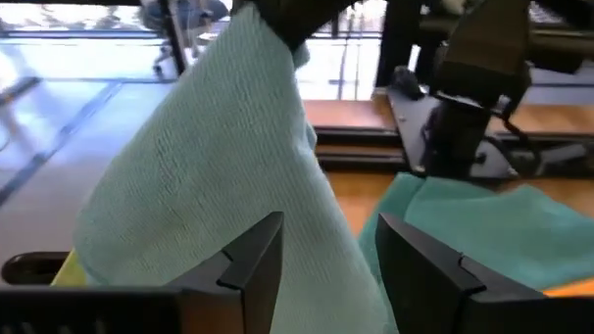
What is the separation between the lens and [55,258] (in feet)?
0.87

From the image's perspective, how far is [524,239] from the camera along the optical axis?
12.11 inches

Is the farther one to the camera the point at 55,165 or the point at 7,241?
the point at 55,165

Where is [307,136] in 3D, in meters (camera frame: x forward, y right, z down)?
(0.136, 0.004, -0.013)

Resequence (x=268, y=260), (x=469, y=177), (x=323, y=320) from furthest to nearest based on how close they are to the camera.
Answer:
(x=469, y=177) → (x=323, y=320) → (x=268, y=260)

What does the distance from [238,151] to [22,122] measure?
2440 mm

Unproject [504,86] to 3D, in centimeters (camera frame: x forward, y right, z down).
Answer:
(29.1, 19.3, -7.5)

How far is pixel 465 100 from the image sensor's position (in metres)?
0.33

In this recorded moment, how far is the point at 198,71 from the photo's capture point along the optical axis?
129 millimetres

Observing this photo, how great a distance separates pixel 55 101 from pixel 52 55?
61.5cm

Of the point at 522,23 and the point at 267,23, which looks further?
the point at 522,23

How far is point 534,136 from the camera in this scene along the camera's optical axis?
0.41 metres

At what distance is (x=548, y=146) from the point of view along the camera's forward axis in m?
0.39

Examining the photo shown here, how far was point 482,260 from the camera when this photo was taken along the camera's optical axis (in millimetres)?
293

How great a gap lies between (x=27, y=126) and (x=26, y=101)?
1.163ft

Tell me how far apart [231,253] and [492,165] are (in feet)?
1.26

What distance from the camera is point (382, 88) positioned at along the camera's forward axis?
1.589 feet

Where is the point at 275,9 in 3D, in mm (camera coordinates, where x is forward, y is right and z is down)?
(116, -8, -57)

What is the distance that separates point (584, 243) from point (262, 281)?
377mm

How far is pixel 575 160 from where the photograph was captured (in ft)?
1.22

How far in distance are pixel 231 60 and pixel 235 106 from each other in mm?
17

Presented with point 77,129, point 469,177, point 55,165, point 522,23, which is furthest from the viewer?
point 77,129

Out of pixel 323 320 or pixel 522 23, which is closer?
pixel 323 320
